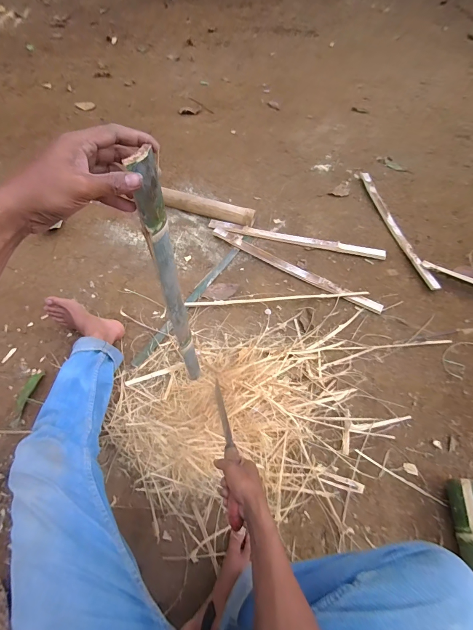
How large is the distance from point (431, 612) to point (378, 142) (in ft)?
6.03

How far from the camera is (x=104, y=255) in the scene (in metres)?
1.12

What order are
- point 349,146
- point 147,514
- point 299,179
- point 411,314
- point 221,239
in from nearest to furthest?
point 147,514
point 411,314
point 221,239
point 299,179
point 349,146

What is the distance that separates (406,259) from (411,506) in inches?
31.69

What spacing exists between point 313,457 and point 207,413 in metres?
0.28

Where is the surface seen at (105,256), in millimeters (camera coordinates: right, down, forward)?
(-481, -214, 1119)

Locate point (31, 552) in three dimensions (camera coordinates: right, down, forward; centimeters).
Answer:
(-31.8, 36.8, 47.0)

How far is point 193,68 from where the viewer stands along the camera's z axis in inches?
78.67

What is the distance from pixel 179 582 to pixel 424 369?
2.763 feet

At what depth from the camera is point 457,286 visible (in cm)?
116.6

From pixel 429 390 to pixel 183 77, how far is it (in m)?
2.13

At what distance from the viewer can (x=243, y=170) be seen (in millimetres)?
1460

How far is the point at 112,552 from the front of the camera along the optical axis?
49.5 cm

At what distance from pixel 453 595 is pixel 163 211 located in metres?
0.57

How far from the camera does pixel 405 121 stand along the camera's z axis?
1.81m

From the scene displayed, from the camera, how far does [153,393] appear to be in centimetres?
84.5

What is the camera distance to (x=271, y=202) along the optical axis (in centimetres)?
135.6

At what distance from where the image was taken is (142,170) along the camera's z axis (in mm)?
320

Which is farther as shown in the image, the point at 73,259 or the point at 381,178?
the point at 381,178

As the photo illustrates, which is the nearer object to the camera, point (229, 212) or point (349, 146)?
point (229, 212)

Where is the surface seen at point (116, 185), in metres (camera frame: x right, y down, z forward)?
(-0.120, -0.129, 0.306)

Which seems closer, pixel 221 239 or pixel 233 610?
pixel 233 610

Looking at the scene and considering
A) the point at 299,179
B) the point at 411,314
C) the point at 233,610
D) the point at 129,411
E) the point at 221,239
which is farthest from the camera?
the point at 299,179
